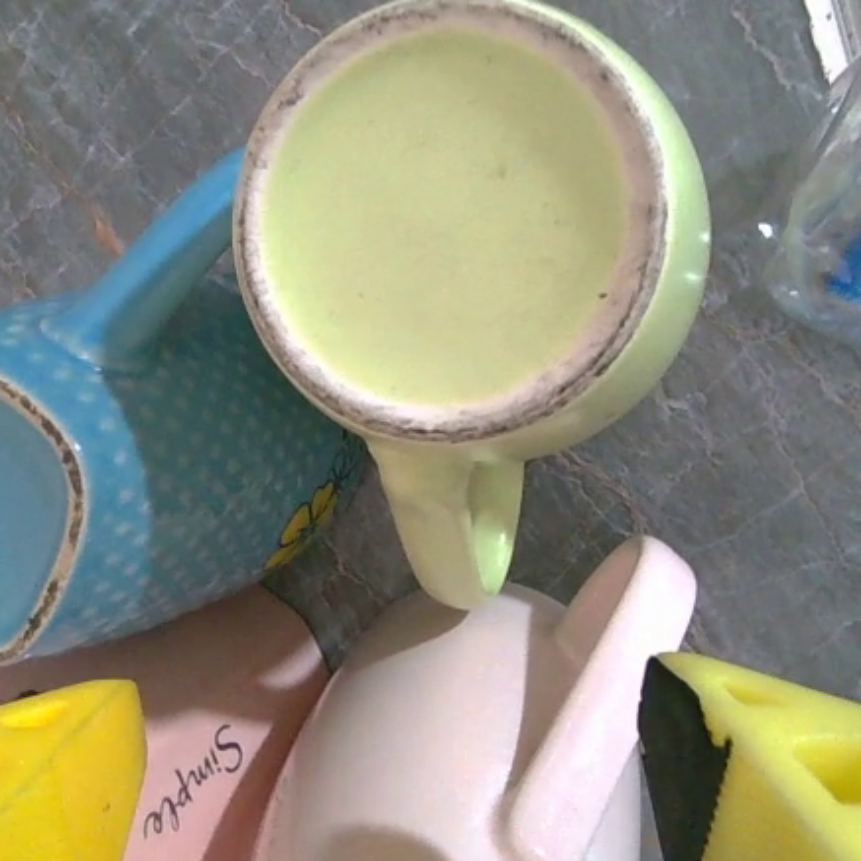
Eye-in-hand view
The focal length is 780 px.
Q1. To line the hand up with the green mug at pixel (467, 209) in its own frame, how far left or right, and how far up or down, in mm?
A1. It's 10 millimeters to the right and 52 millimeters up in the gripper's frame.

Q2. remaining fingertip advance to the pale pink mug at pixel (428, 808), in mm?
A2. 15 millimeters more.

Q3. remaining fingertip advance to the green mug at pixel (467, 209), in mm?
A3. 31 millimeters more.

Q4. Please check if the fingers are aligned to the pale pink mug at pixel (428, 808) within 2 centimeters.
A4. No

